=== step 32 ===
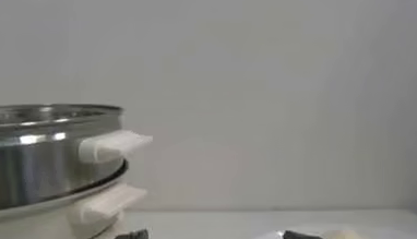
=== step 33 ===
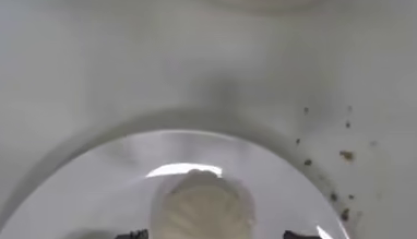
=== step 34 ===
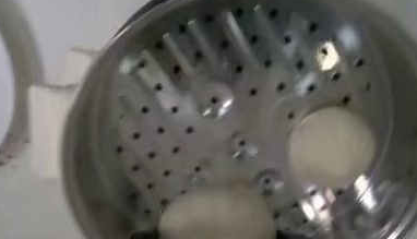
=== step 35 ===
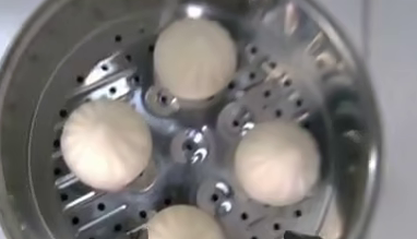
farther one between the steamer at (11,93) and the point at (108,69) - The point at (108,69).
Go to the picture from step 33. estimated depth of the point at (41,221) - 26.2 cm.
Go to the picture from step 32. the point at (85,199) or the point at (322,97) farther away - The point at (322,97).
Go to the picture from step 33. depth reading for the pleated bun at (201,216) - 29.6 cm.
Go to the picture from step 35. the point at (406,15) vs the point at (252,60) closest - The point at (252,60).
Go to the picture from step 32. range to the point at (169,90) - 67.5 cm.
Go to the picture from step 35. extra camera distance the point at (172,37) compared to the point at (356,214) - 6.0 cm.
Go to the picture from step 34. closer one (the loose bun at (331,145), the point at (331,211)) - The loose bun at (331,145).
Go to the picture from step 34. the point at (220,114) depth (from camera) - 33.6 cm.
